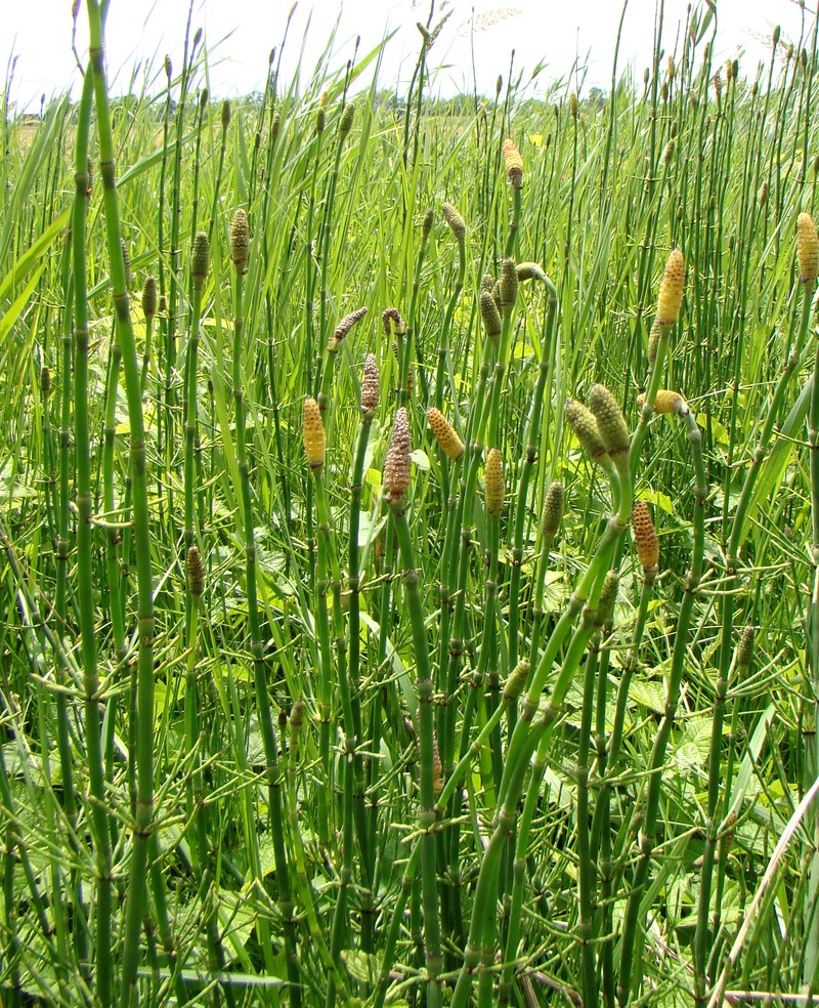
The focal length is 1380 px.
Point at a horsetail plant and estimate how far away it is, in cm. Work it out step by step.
Location: (256, 631)
Edges: (238, 213), (293, 1000)
Size in the image = √((293 − 238)² + (1000 − 213)²) = 789 px
Physical size ≈ 28.0 cm
Depth = focal length × physical size ÷ size in the image = 1380 × 28.0 ÷ 789 = 49.0 cm
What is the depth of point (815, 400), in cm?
47.8
